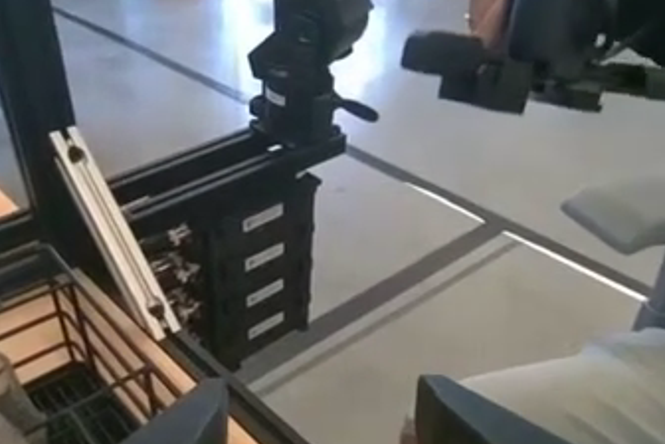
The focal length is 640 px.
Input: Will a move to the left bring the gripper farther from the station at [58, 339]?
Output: Nope.
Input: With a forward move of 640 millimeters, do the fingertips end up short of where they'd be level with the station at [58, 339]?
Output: Nope.
